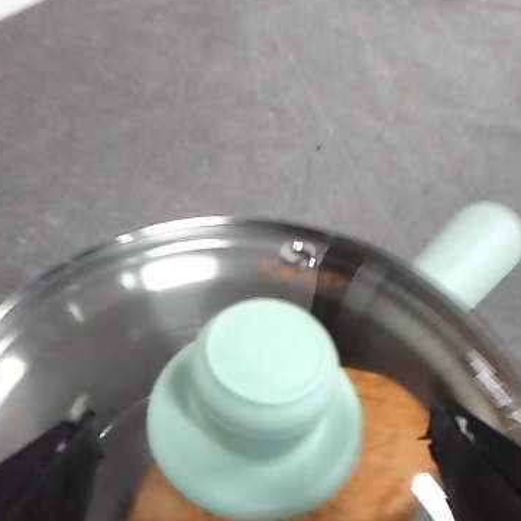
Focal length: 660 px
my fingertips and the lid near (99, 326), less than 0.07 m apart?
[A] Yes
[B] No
B
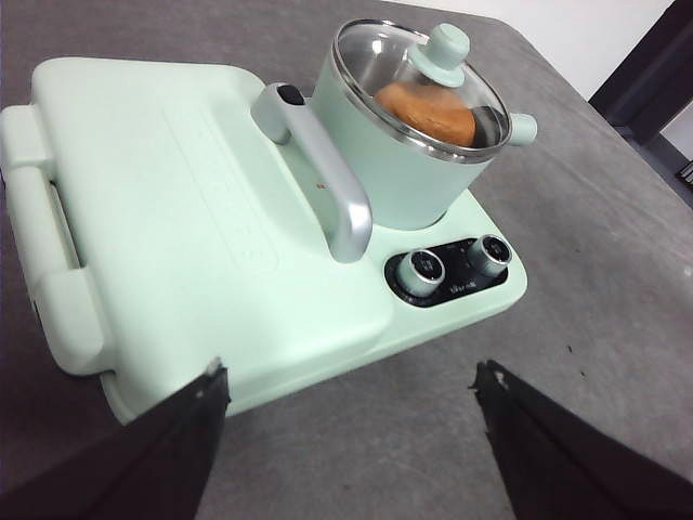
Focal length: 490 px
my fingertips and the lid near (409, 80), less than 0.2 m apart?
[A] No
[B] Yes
A
